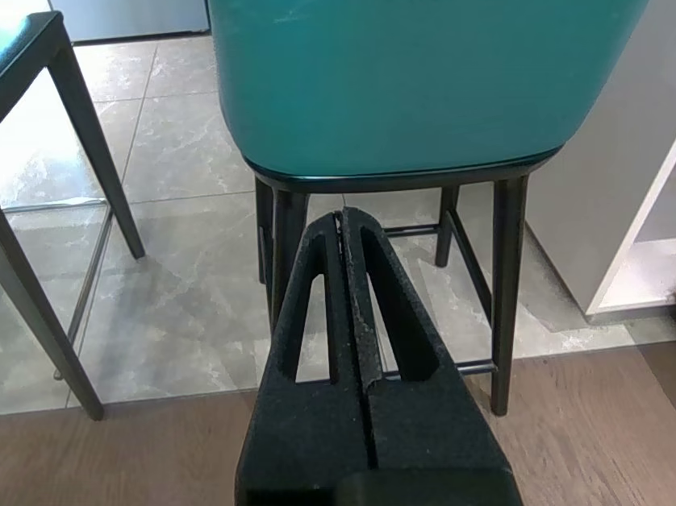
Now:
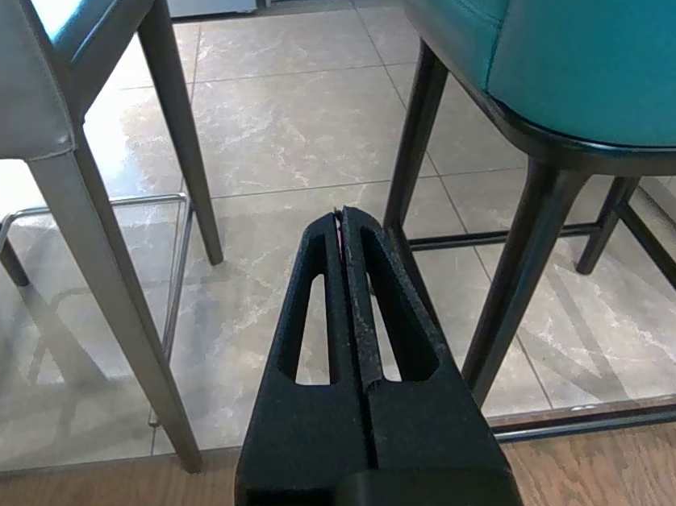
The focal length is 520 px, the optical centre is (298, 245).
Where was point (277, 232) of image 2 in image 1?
[193, 231]
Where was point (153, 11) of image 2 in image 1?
[57, 62]
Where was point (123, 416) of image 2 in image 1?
[46, 379]
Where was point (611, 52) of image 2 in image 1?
[254, 122]
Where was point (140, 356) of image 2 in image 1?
[35, 321]
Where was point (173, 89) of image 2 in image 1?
[85, 119]
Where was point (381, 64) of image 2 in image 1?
hidden
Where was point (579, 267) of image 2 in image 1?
[437, 260]
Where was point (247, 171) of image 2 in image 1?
[177, 178]
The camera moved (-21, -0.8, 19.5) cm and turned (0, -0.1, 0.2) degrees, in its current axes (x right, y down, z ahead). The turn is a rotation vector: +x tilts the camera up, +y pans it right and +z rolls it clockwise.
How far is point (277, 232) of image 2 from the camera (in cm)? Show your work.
In image 1: (193, 231)
Lens distortion: small
Without the rotation = (193, 231) rotated by (0, 0.1, -0.2) degrees = (194, 231)
Shift in x = 194 - 277 = -83 px
Pixels from centre = 194 - 298 = -104 px
Depth = (focal length * move right - pixels from centre * move ahead) / shift = (520 * (-21) - (-104) * 19.5) / (-83) = (-10920 - (-2028)) / (-83) = -8892 / (-83) = 107.1 cm
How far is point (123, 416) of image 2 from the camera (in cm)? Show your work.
In image 1: (46, 379)
Lens distortion: small
Without the rotation = (46, 379) rotated by (0, 0.1, -0.2) degrees = (48, 380)
Shift in x = 48 - 123 = -75 px
Pixels from centre = 48 - 298 = -250 px
Depth = (focal length * move right - pixels from centre * move ahead) / shift = (520 * (-21) - (-250) * 19.5) / (-75) = (-10920 - (-4875)) / (-75) = -6045 / (-75) = 80.6 cm
